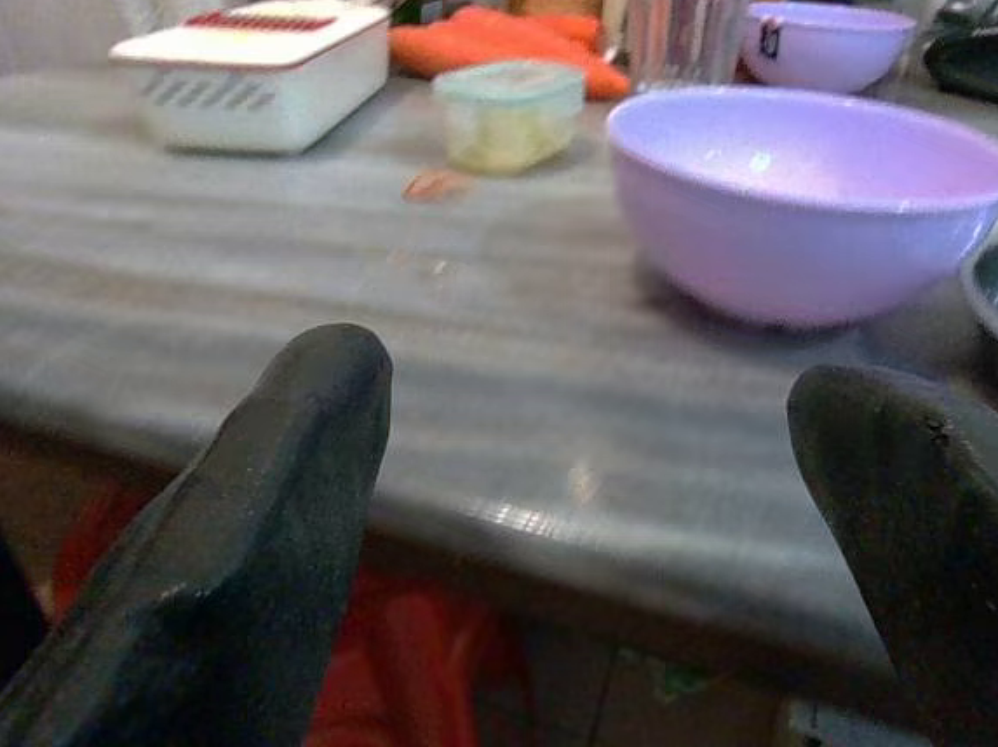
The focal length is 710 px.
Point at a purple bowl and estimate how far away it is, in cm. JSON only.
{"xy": [807, 201], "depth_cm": 19.3}
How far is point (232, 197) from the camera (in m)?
0.346
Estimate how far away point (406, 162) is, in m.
0.398
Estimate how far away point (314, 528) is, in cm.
7.0
